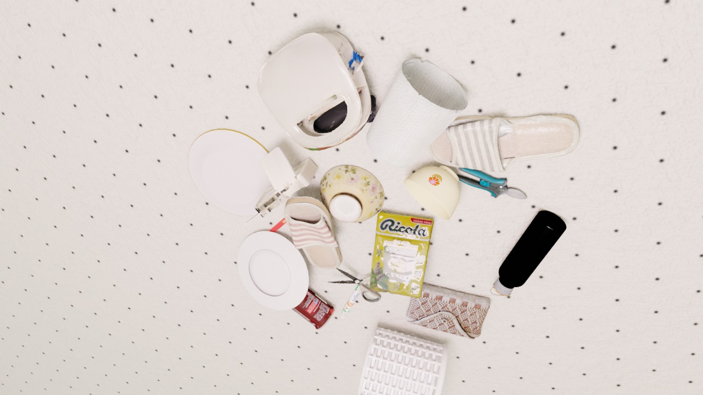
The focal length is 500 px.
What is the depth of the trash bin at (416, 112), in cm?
91.4
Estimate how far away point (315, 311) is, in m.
1.25
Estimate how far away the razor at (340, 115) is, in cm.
98.8
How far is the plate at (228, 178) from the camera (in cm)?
115.2
